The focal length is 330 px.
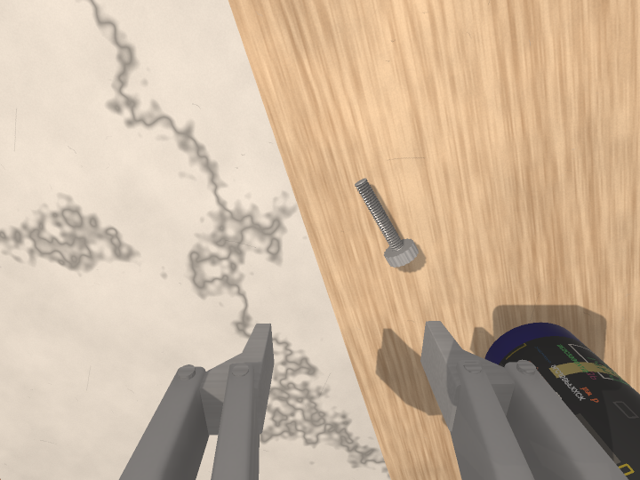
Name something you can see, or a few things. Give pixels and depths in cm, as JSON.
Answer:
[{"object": "bolt", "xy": [397, 247], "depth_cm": 19.6}]

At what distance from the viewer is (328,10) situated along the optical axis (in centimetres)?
16.7

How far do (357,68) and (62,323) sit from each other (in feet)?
0.856

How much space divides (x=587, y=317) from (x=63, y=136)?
346mm

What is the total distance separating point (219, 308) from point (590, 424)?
0.700ft

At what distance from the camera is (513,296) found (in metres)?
0.218

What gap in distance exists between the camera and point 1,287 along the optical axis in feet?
0.757

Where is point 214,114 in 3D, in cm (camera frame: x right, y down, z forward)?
(-5.9, -7.0, 18.7)

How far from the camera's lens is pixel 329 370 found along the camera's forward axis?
245mm

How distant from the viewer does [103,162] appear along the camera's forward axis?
0.651 ft

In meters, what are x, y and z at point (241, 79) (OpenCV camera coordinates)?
(-0.042, -0.087, 0.180)

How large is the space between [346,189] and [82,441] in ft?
0.994

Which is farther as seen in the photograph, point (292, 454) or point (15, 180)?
point (292, 454)

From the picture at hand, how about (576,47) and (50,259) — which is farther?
(50,259)

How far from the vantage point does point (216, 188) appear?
20.1cm

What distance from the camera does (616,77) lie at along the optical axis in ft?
0.567

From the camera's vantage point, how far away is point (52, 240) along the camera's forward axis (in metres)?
0.217

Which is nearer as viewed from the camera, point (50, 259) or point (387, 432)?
point (50, 259)
